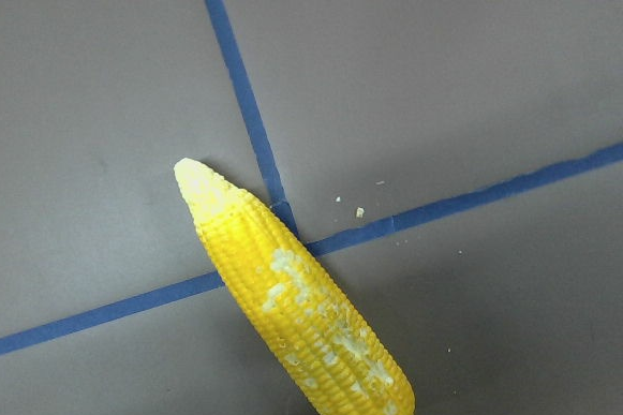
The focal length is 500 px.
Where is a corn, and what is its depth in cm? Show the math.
Pixel: (307, 321)
Opposite edges: (254, 326), (326, 273)
Size in pixels = √((326 - 254)² + (326 - 273)²) = 89 px
Real size ≈ 4.7 cm
Depth = focal length · real size / size in pixels = 500 · 4.7 / 89 = 26.4 cm
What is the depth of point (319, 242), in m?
0.29
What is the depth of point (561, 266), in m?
0.29
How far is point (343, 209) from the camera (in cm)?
28.9
